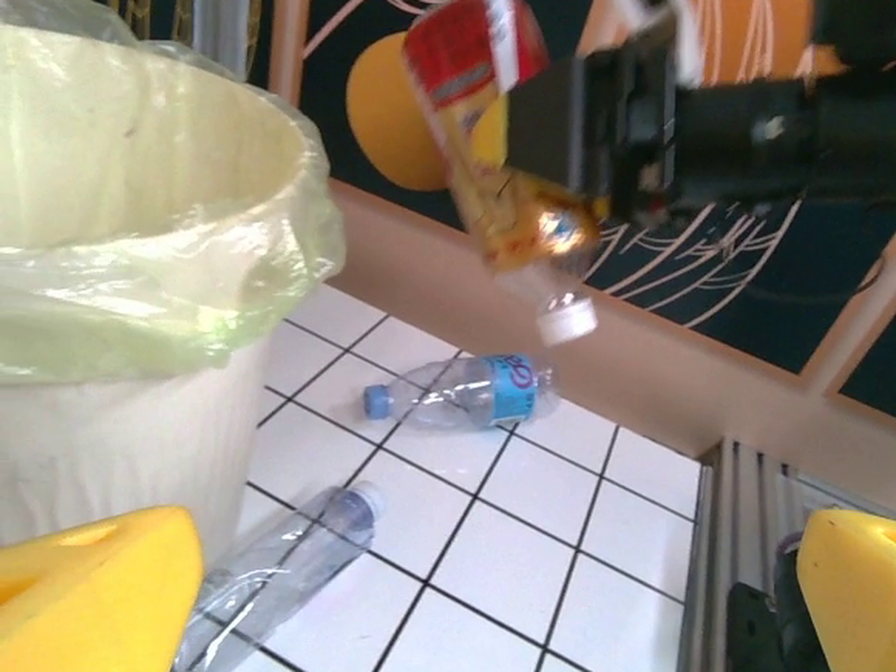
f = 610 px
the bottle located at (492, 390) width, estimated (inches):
2.6
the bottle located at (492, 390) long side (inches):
7.5
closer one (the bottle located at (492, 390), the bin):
bin
